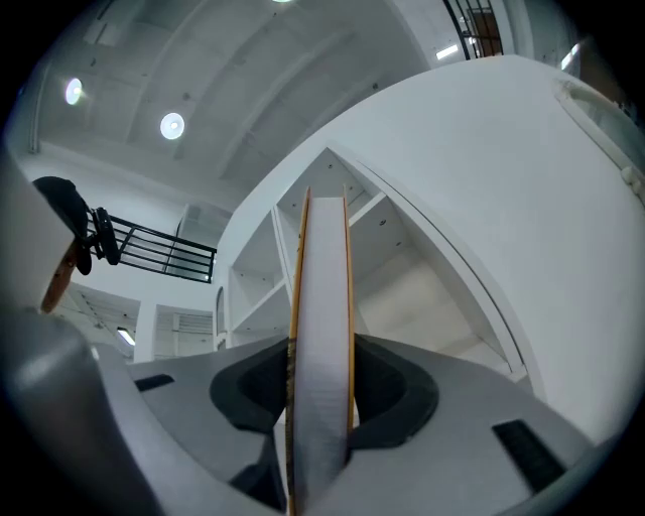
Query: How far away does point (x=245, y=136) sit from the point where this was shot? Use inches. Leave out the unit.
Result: 97.8
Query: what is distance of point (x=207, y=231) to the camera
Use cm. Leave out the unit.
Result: 352.2
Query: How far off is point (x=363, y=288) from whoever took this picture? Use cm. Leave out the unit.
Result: 48.3
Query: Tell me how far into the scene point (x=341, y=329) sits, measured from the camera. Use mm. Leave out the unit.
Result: 96
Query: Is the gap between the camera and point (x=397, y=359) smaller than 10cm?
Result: Yep.
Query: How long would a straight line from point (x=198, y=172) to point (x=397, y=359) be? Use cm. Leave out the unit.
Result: 428.2
